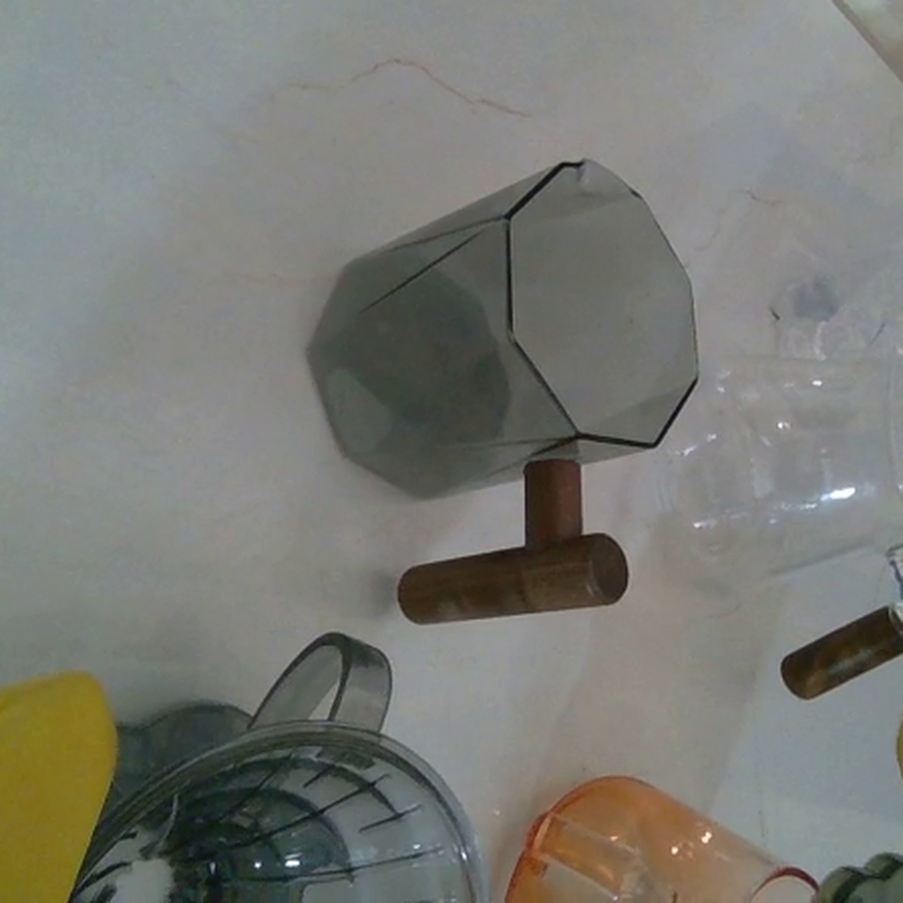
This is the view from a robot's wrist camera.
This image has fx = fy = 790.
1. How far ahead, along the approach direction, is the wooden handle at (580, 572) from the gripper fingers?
9.9 centimetres
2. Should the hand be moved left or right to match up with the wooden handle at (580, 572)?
right
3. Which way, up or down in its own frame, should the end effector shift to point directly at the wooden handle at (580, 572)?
down
